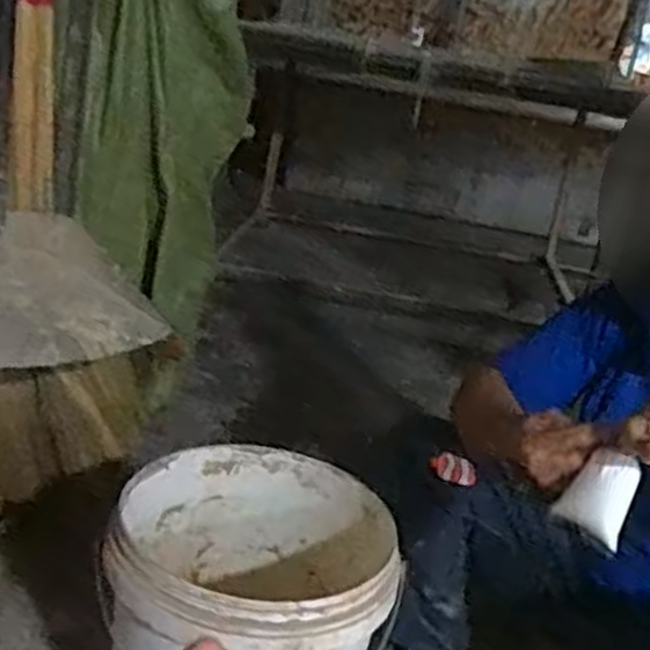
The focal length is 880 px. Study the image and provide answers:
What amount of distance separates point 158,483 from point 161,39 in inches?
37.29

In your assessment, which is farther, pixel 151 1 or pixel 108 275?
pixel 151 1

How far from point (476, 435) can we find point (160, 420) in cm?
81.4

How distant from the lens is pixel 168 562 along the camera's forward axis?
108.6cm

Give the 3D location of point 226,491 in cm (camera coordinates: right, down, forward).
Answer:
(-12.2, 20.7, 108.5)

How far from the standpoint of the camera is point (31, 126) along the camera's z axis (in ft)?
3.967

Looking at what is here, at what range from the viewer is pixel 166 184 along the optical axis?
167.5 cm

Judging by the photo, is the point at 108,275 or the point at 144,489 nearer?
the point at 144,489

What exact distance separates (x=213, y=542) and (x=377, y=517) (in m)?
0.243

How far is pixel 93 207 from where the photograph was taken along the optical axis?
5.537ft

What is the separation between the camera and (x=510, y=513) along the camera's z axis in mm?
1142

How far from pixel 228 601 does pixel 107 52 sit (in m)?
1.096

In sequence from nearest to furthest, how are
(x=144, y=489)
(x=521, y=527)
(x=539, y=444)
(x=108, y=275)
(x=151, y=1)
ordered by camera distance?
1. (x=539, y=444)
2. (x=144, y=489)
3. (x=521, y=527)
4. (x=108, y=275)
5. (x=151, y=1)

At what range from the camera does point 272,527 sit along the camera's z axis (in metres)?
1.092

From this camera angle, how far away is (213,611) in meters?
0.811

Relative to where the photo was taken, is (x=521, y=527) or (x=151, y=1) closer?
(x=521, y=527)

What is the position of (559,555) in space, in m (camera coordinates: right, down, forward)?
(0.297, 0.293, 1.113)

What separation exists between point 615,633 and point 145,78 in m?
1.217

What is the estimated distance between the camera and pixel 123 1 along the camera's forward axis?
60.67 inches

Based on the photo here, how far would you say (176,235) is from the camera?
5.828ft

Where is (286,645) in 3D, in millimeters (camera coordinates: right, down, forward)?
(-36, 303, 827)

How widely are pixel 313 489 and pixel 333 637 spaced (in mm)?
256

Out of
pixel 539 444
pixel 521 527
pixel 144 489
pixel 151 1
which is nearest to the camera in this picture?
pixel 539 444
